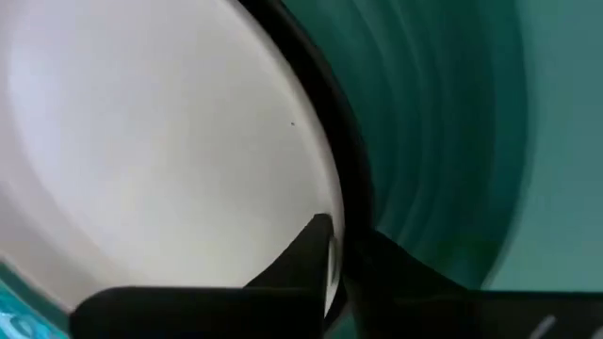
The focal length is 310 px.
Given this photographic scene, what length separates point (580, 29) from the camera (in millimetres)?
95

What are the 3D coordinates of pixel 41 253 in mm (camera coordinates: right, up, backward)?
(-150, -46, -172)

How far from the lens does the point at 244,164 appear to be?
11.6cm

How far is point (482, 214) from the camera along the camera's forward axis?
0.403 feet

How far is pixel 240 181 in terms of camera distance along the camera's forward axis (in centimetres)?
12.0

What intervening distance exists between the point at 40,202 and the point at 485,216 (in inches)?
8.67

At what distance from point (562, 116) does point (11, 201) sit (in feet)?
0.836

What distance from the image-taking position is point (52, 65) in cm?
12.6

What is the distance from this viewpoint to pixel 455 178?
0.120m

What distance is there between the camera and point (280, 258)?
7.0 cm

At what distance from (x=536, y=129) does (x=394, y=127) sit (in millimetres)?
49

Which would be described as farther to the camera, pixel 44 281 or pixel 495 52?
pixel 44 281

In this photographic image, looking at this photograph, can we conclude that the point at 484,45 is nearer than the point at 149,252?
Yes

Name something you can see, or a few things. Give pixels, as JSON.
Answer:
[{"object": "white plate", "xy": [328, 200]}]

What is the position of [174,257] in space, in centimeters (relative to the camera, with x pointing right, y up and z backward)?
(-6.5, -4.2, -15.2)

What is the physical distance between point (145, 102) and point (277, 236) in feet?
0.247

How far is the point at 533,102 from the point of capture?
104 millimetres

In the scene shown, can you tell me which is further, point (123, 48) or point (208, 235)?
point (208, 235)
